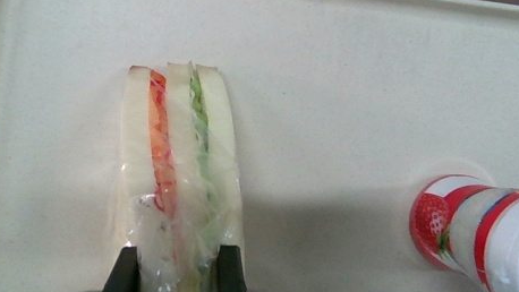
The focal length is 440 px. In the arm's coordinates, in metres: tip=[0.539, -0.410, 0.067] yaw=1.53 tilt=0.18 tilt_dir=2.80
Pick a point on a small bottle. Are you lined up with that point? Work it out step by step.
Small bottle: pixel (494, 241)
Where the gripper would land: (176, 249)
Gap right in the picture ~ 0.121 m
Gap up in the picture ~ 0.000 m
Picture right, in the arm's axes = (cos(yaw), sin(yaw)) = (cos(1.53), sin(1.53)) = (0.041, 0.999)
Picture up, in the arm's axes = (-sin(yaw), cos(yaw)) = (-0.999, 0.041)
Move = gap right * picture right + gap up * picture up = 0.121 * (0.041, 0.999) + 0.000 * (-0.999, 0.041) = (0.005, 0.121) m
Goal = tip + move = (0.539, -0.410) + (0.005, 0.121) = (0.544, -0.289) m
Length of the move = sqrt(0.005**2 + 0.121**2) = 0.121 m
Lined up (within 0.02 m)? 0.121 >= 0.02, so no
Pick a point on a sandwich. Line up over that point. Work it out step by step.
Sandwich: pixel (179, 170)
Where the gripper would land: (176, 249)
Gap right in the picture ~ 0.002 m
Gap up in the picture ~ 0.030 m
Picture right, in the arm's axes = (cos(yaw), sin(yaw)) = (cos(1.53), sin(1.53)) = (0.041, 0.999)
Picture up, in the arm's axes = (-sin(yaw), cos(yaw)) = (-0.999, 0.041)
Move = gap right * picture right + gap up * picture up = 0.002 * (0.041, 0.999) + 0.030 * (-0.999, 0.041) = (-0.030, 0.003) m
Goal = tip + move = (0.539, -0.410) + (-0.030, 0.003) = (0.509, -0.407) m
Length of the move = sqrt((-0.030)**2 + 0.003**2) = 0.030 m
Lined up before moving (within 0.02 m)? 0.030 >= 0.02, so no
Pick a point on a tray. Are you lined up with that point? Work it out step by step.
Tray: pixel (352, 79)
Where the gripper would land: (176, 249)
Gap right in the picture ~ 0.093 m
Gap up in the picture ~ 0.067 m
Picture right, in the arm's axes = (cos(yaw), sin(yaw)) = (cos(1.53), sin(1.53)) = (0.041, 0.999)
Picture up, in the arm's axes = (-sin(yaw), cos(yaw)) = (-0.999, 0.041)
Move = gap right * picture right + gap up * picture up = 0.093 * (0.041, 0.999) + 0.067 * (-0.999, 0.041) = (-0.063, 0.096) m
Goal = tip + move = (0.539, -0.410) + (-0.063, 0.096) = (0.476, -0.314) m
Length of the move = sqrt((-0.063)**2 + 0.096**2) = 0.115 m
Lined up (within 0.02 m)? 0.115 >= 0.02, so no
